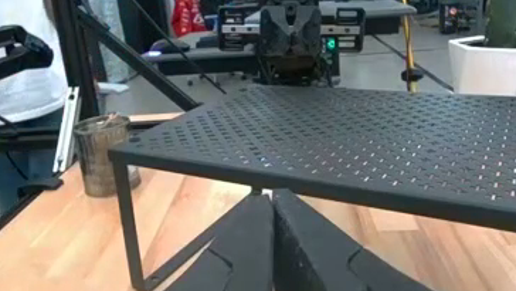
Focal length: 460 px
(1) Please report the distance between the lens and the black perforated tray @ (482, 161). Give it in inches.
Solution: Around 10.7 inches.
(2) Determine if the black perforated tray is positioned left of the end effector. (yes/no)
Solution: no
